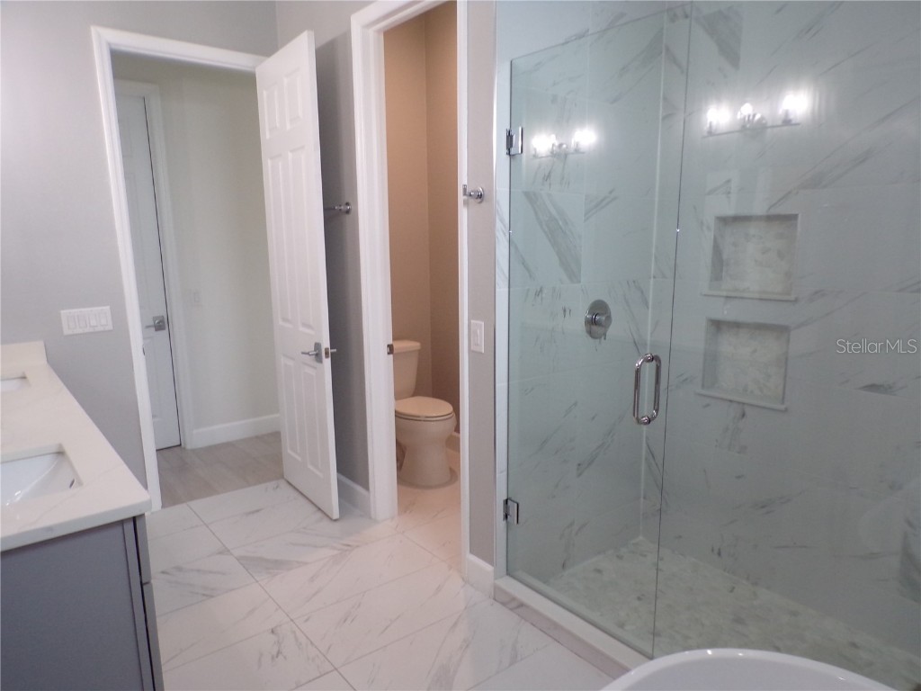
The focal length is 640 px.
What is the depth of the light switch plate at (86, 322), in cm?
324.5
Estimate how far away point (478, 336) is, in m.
2.592
